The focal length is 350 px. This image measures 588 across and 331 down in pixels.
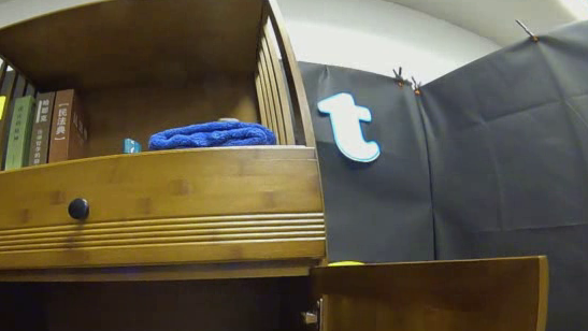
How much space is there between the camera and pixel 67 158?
0.598 meters

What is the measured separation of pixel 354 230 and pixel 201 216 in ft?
2.665

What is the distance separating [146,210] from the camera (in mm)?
366

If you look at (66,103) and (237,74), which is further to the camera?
(237,74)

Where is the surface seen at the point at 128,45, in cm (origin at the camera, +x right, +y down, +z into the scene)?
(-36.1, -35.8, 73.4)

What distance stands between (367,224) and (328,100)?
20.95 inches

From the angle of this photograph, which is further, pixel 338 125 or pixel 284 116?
pixel 338 125

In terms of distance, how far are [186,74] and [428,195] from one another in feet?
3.008

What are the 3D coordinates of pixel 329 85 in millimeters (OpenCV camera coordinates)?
(154, -363, 1347)

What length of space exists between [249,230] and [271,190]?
0.198 ft

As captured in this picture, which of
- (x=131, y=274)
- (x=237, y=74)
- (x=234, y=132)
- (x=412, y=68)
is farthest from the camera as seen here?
(x=412, y=68)

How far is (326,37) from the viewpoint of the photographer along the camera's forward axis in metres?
1.544

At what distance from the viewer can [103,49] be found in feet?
2.367

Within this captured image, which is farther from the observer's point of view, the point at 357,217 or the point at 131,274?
the point at 357,217

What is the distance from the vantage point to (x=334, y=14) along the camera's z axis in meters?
1.671

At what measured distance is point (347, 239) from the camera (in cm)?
109.5

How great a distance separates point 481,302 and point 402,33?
76.16 inches

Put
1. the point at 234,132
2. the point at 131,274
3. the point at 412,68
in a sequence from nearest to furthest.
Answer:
the point at 131,274
the point at 234,132
the point at 412,68

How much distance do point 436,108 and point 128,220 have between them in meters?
1.326

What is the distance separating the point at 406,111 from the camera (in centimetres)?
137.7

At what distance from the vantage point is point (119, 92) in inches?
34.45

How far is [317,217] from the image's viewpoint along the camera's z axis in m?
0.402

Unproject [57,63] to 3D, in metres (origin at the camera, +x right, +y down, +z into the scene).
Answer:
(-0.555, -0.346, 0.708)
